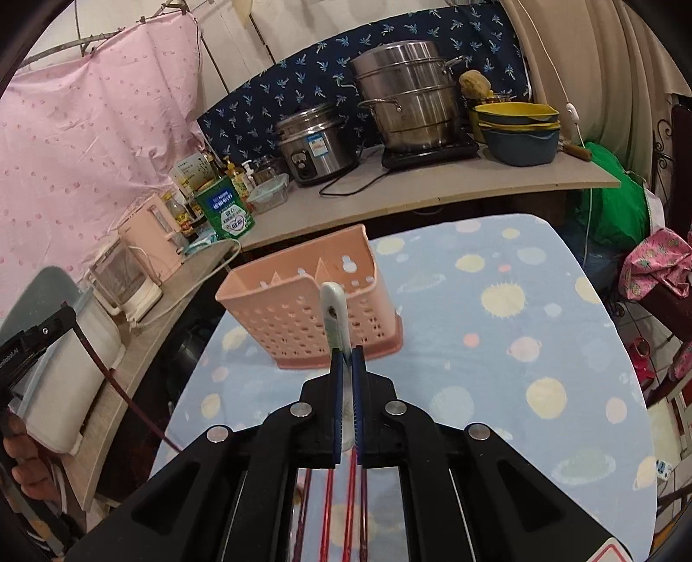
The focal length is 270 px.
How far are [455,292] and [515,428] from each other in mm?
204

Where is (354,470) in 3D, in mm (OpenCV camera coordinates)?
(6, 183, 227)

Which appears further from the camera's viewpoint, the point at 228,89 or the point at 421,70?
the point at 228,89

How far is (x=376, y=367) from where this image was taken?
0.31m

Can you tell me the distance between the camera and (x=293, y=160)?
31.81 inches

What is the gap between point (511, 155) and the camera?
1.651ft

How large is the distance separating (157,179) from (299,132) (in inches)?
25.93

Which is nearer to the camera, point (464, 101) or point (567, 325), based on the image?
point (567, 325)

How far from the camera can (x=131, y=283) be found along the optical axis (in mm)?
670

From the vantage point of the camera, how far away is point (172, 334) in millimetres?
646

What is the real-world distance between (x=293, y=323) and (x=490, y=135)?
62.9 cm

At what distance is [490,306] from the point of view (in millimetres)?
310

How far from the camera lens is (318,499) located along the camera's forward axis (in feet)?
0.70

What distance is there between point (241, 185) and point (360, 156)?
0.50 meters

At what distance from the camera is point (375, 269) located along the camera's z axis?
0.907 ft

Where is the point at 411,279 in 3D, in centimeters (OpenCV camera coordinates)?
(9.9, -1.8, 40.8)

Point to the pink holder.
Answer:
(315,311)

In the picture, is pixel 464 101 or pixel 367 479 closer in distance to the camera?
pixel 367 479
